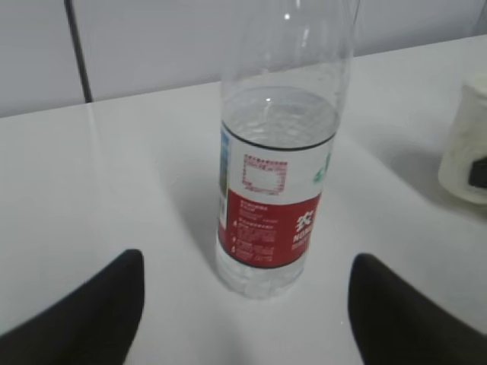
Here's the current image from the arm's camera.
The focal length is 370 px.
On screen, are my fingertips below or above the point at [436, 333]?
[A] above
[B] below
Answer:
A
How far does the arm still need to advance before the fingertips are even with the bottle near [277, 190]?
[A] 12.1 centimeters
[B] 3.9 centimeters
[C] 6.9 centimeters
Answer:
C
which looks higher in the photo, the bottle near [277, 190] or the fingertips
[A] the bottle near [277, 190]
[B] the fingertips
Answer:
A
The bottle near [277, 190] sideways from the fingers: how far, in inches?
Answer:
Right: 0.6 inches
